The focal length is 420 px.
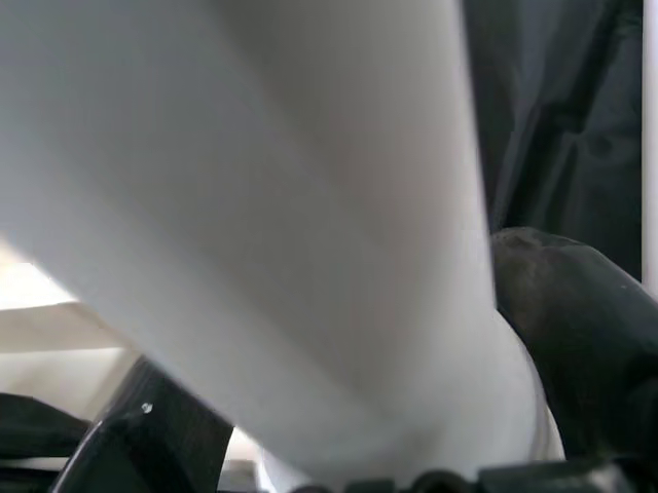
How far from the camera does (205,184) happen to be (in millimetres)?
47

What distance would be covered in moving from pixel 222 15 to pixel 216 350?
0.143ft

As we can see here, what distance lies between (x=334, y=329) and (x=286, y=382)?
0.013 m

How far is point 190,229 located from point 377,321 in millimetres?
28

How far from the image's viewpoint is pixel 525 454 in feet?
0.217

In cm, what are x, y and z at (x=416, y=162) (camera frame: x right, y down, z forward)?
(1.1, -1.0, 5.1)

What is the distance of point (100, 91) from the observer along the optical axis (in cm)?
4.2

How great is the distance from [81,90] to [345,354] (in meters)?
0.046

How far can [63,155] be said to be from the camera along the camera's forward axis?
1.73 inches

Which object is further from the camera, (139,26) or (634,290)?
(634,290)

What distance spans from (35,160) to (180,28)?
0.021 m

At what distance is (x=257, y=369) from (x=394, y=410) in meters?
0.022

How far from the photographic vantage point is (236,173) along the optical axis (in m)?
0.047

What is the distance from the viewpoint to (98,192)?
46mm

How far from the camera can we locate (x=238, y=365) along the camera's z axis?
0.062m

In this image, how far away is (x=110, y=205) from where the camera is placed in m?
0.047

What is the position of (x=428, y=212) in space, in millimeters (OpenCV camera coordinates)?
(13, -4, 54)

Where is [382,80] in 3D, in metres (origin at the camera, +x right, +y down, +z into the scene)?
(0.006, -0.018, 0.046)

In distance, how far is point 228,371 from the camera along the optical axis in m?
0.063

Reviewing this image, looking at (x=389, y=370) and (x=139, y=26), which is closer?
(x=139, y=26)
